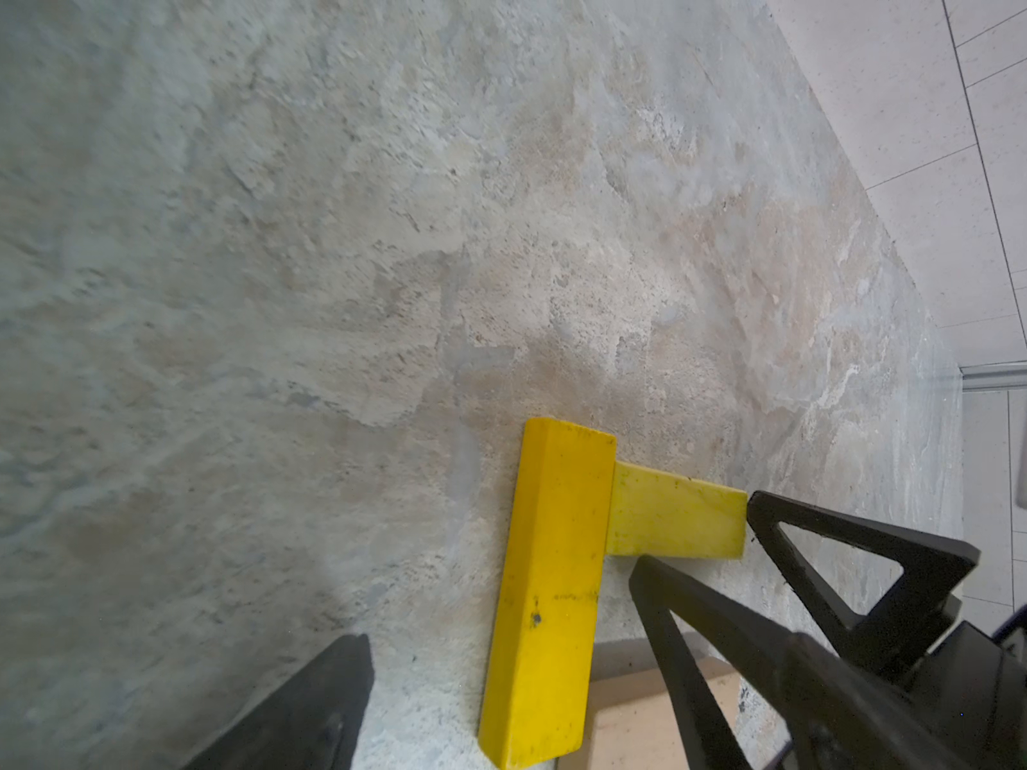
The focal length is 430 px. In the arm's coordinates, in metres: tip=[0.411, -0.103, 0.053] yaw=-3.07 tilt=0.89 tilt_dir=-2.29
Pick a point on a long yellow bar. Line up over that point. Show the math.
Long yellow bar: at (534, 707)
Going straight down, the gripper lands at: (502, 611)
Error right in the picture ≈ 0.008 m
Error up in the picture ≈ -0.024 m
Picture right, in the arm's axes = (cos(yaw), sin(yaw)) = (cos(-3.07), sin(-3.07)) = (-0.997, -0.072)
Picture up, in the arm's axes = (-sin(yaw), cos(yaw)) = (0.072, -0.997)
Move = error right × picture right + error up × picture up = 0.008 × (-0.997, -0.072) + (-0.024) × (0.072, -0.997) = (-0.010, 0.023) m
New position = tip + move = (0.411, -0.103) + (-0.010, 0.023) = (0.401, -0.080) m
Length of the move = √((-0.010)² + 0.023²) = 0.025 m
Lined up before moving (within 0.02 m)? 0.025 ≥ 0.02, so no
